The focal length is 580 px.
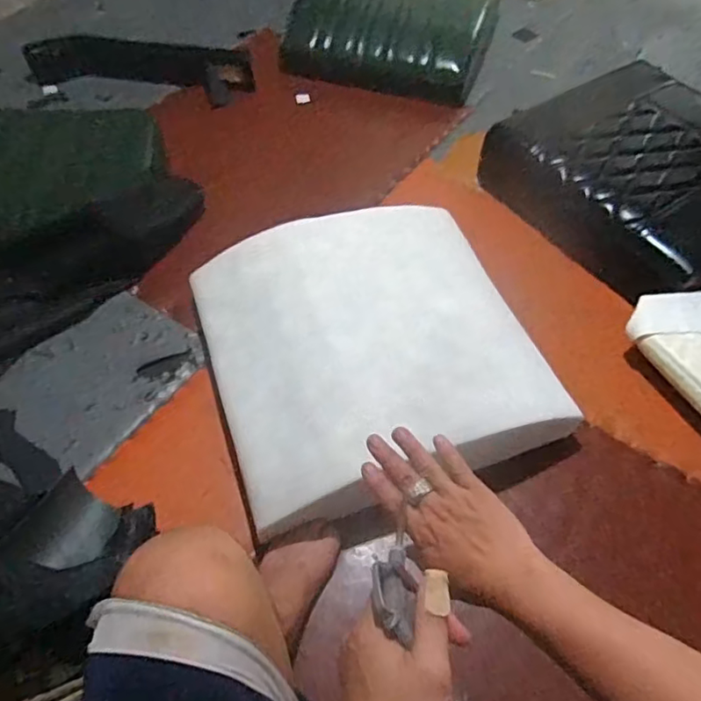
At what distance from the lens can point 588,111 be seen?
1.221m

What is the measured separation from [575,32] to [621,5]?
0.693ft

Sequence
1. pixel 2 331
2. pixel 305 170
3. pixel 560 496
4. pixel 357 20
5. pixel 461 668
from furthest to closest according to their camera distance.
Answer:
1. pixel 357 20
2. pixel 305 170
3. pixel 2 331
4. pixel 560 496
5. pixel 461 668

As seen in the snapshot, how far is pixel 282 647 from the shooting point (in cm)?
41.6

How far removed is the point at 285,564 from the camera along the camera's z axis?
0.783 metres

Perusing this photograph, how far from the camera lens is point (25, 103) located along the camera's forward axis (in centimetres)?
151.4

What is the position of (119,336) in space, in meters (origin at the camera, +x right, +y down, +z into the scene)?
(-0.420, -0.023, 1.085)

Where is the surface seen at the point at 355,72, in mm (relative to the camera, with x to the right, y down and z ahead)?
(15, -717, 1539)

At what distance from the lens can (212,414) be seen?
0.978 meters

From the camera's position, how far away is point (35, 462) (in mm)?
926

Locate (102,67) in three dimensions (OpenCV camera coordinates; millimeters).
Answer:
(-660, -753, 1620)

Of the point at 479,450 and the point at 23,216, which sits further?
the point at 23,216

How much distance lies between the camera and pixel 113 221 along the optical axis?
45.65 inches

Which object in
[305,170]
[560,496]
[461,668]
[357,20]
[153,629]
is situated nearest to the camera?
[153,629]

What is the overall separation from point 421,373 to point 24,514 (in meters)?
0.568

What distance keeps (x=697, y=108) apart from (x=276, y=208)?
0.932 metres

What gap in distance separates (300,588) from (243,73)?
1.338m

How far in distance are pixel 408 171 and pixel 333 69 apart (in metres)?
0.425

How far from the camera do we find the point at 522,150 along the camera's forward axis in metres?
1.180

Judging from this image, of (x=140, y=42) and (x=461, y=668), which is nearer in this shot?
(x=461, y=668)

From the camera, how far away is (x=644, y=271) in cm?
106.0

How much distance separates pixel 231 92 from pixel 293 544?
1.222 meters

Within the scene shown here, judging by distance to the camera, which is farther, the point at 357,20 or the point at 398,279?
the point at 357,20
